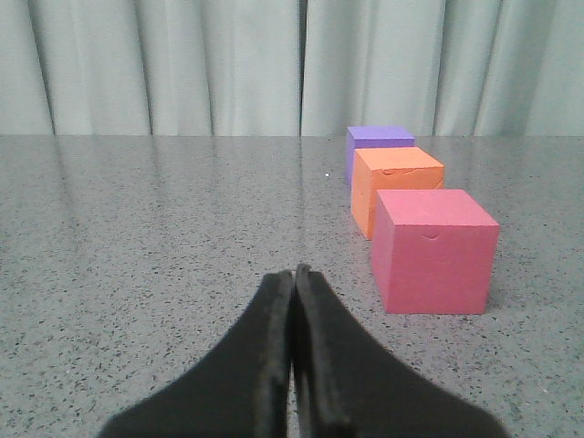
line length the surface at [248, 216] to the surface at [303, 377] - 0.33 m
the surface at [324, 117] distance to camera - 0.71 m
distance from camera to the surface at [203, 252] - 0.35 m
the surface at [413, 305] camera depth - 0.27 m
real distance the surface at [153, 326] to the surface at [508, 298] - 0.22 m
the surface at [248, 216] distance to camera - 0.41 m
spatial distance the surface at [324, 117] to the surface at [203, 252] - 0.42 m
